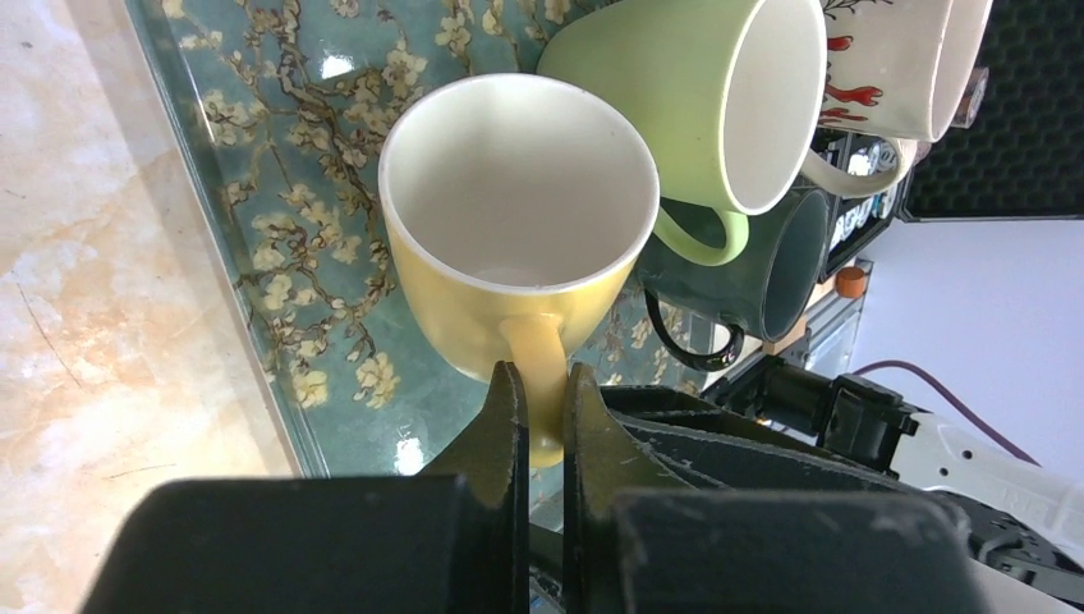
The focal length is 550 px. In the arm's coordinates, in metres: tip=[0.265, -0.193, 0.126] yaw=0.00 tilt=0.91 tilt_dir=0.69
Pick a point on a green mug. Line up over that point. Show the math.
Green mug: at (665, 102)
Where the gripper would land: (362, 291)
Offset right in the picture ≈ 0.077 m
Offset up in the picture ≈ 0.071 m
Picture right, in the arm's axes = (cos(yaw), sin(yaw)) = (cos(0.00), sin(0.00)) = (1.000, 0.000)
Picture up, in the arm's axes = (-sin(yaw), cos(yaw)) = (0.000, 1.000)
Move = offset right × picture right + offset up × picture up = 0.077 × (1.000, 0.000) + 0.071 × (0.000, 1.000) = (0.077, 0.071) m
Target = tip + move = (0.265, -0.193) + (0.077, 0.071) = (0.342, -0.122) m
Length of the move = √(0.077² + 0.071²) = 0.105 m
Lined up to begin with (within 0.02 m)? 0.105 ≥ 0.02, so no
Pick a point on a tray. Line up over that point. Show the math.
Tray: at (255, 155)
Where the gripper would land: (362, 291)
Offset right in the picture ≈ -0.033 m
Offset up in the picture ≈ 0.054 m
Picture right, in the arm's axes = (cos(yaw), sin(yaw)) = (cos(0.00), sin(0.00)) = (1.000, 0.000)
Picture up, in the arm's axes = (-sin(yaw), cos(yaw)) = (0.000, 1.000)
Move = offset right × picture right + offset up × picture up = -0.033 × (1.000, 0.000) + 0.054 × (0.000, 1.000) = (-0.033, 0.054) m
Target = tip + move = (0.265, -0.193) + (-0.033, 0.054) = (0.232, -0.139) m
Length of the move = √((-0.033)² + 0.054²) = 0.063 m
Lined up to begin with (within 0.02 m)? 0.063 ≥ 0.02, so no
